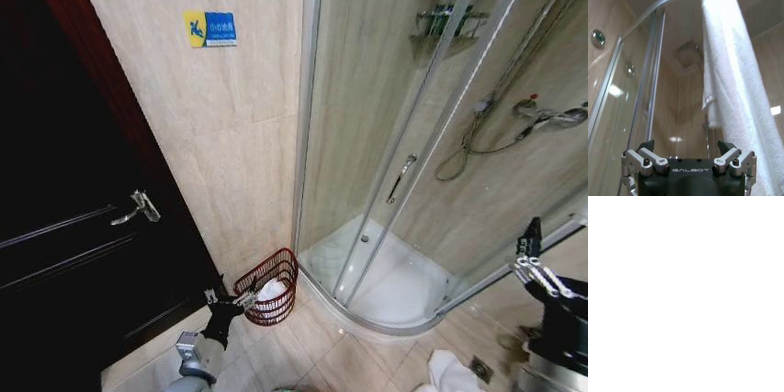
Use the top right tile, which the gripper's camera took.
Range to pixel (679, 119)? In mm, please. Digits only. 1450
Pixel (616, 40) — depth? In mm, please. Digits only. 986
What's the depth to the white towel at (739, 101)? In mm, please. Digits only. 407
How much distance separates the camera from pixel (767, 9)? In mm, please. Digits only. 1143
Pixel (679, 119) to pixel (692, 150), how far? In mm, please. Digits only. 308
